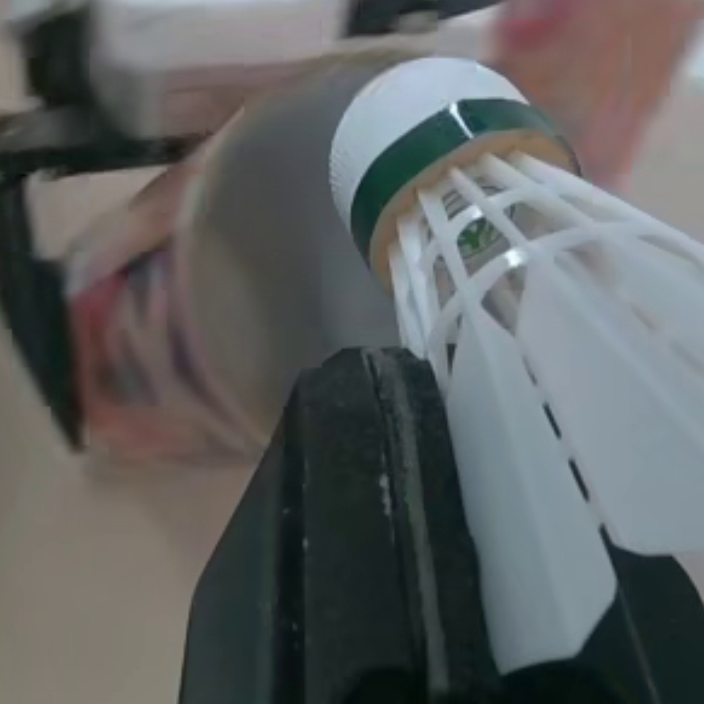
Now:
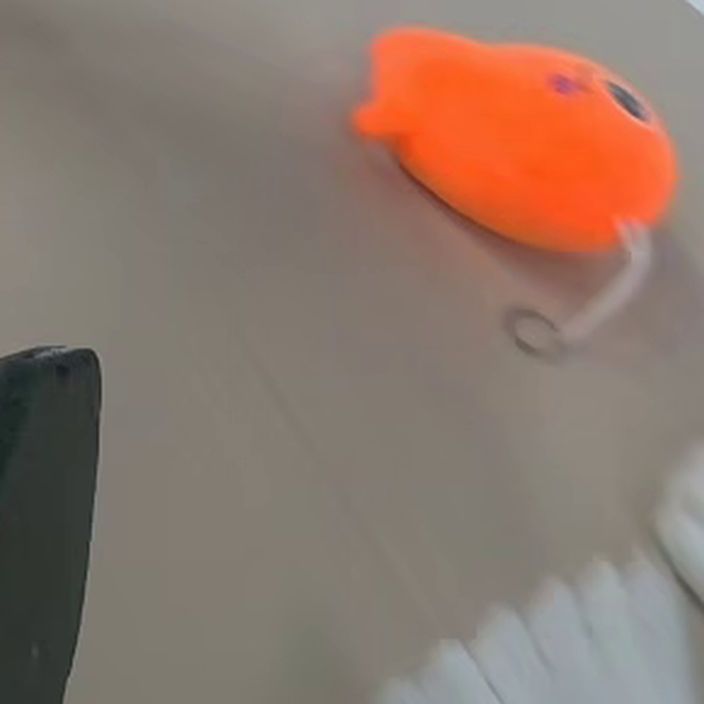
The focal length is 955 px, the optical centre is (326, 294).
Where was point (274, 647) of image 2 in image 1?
out of view
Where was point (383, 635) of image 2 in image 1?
out of view
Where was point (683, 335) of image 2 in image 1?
out of view
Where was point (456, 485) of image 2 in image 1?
out of view
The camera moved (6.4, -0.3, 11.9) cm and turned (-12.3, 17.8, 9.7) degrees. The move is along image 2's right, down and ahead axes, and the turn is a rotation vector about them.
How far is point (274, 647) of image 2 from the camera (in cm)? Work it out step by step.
Same point in image 1: out of view, so can't triangulate
Depth by eye: about 17.2 cm
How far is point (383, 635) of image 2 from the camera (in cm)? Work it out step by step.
Same point in image 1: out of view, so can't triangulate
Depth by eye: about 18.2 cm
